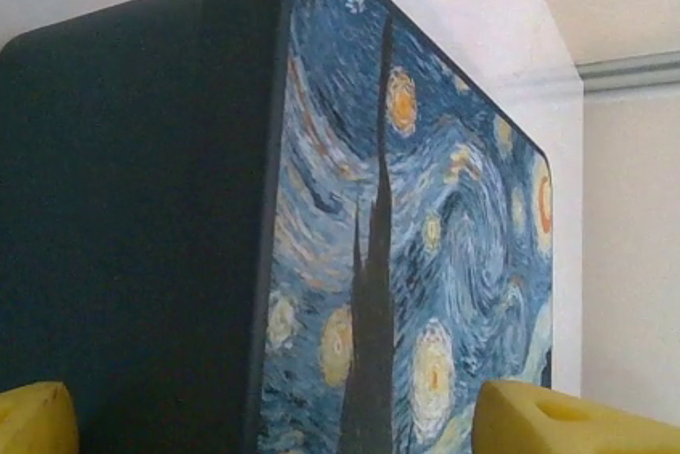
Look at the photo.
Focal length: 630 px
Question: Test item: indicate whether the starry-night box located at (391, 279) is located left or right of the gripper.
Answer: right

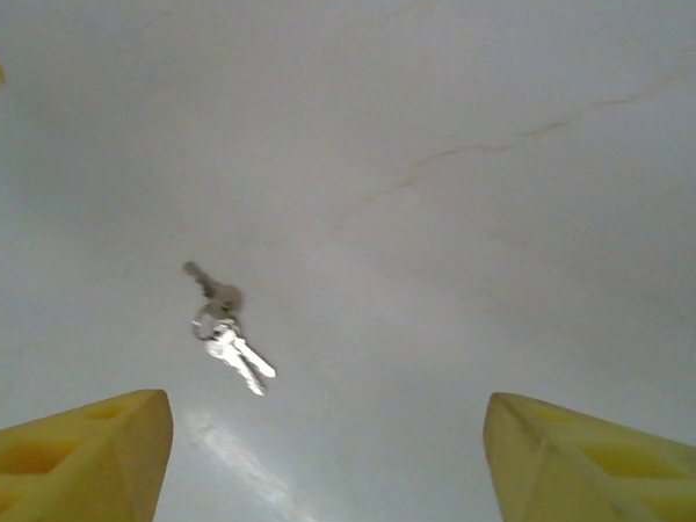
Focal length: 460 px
Question: Test item: indicate whether the keys located at (226, 332) is located left or right of the gripper.
Answer: left

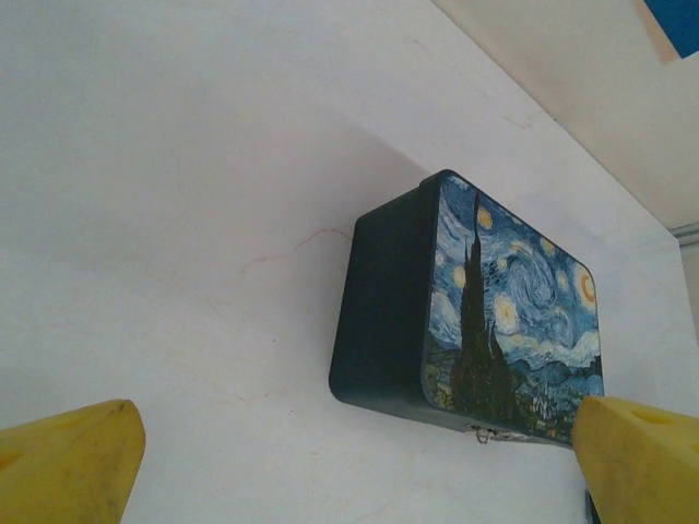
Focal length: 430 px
Question: Test item: indicate whether the starry-night box located at (481, 312) is located left or right of the gripper.
Answer: right

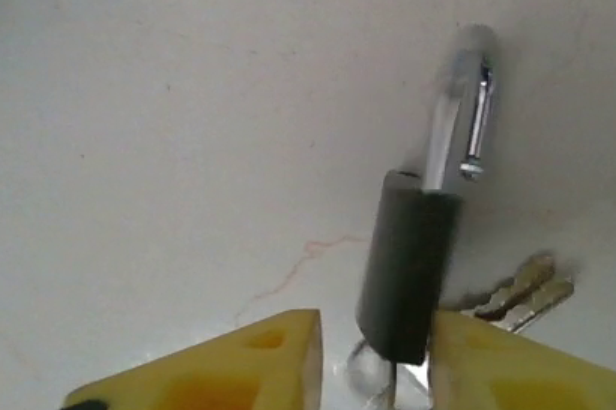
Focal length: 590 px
Question: Test item: indicate whether the brassy keys located at (516, 295) is located left or right of the gripper.
Answer: right

